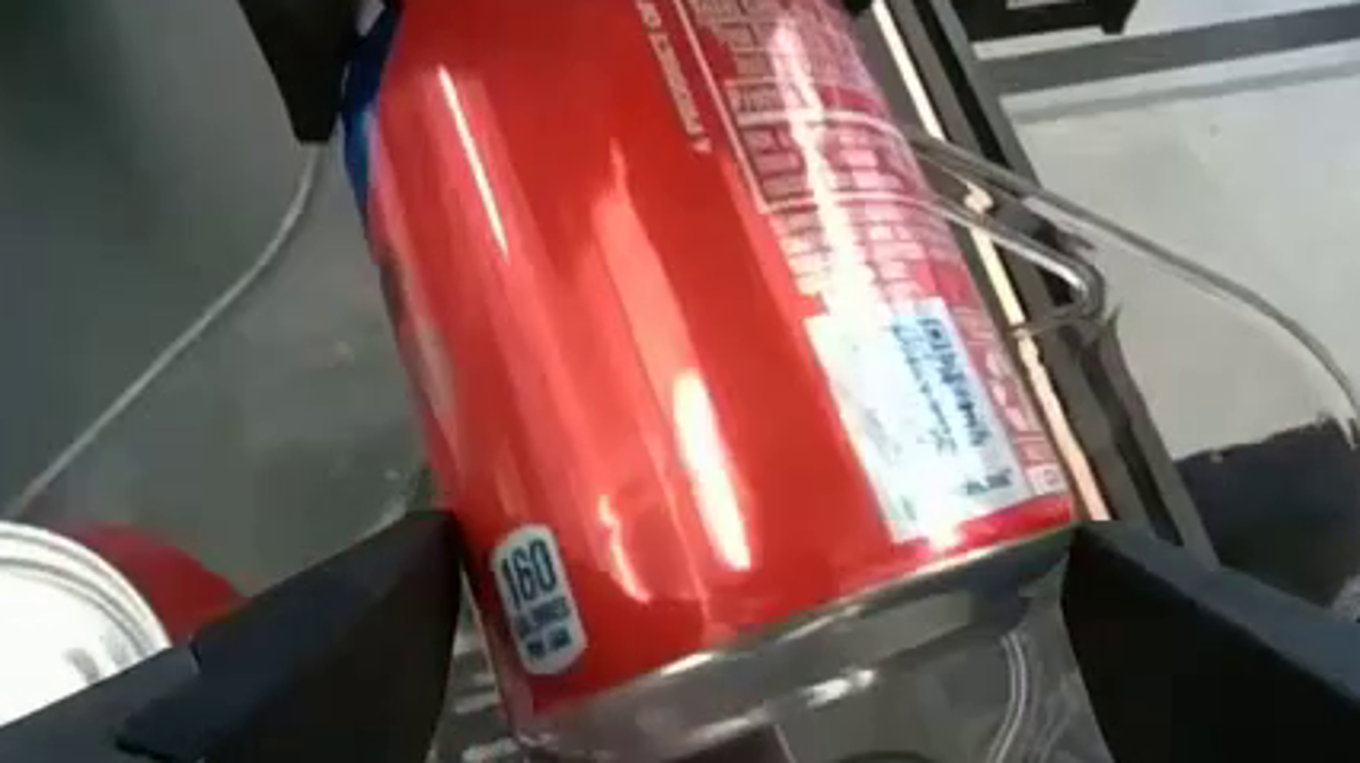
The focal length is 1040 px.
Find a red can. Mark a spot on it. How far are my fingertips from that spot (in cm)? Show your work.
Where the fingertips would meet: at (767, 571), depth ≈ 11.0 cm
Red can: at (735, 432), depth ≈ 8.8 cm
Ahead = object depth - fingertip depth = 8.8 - 11.0 = -2.2 cm
Right of the fingertips ≈ -0.5 cm
Down from the fingertips ≈ -1.5 cm
Total distance = √(ahead² + right² + down²) = √((-2.2)² + (-0.5)² + (-1.5)²) = 2.7 cm
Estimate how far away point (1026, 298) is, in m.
0.27
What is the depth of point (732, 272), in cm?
9.1
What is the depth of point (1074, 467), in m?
0.25
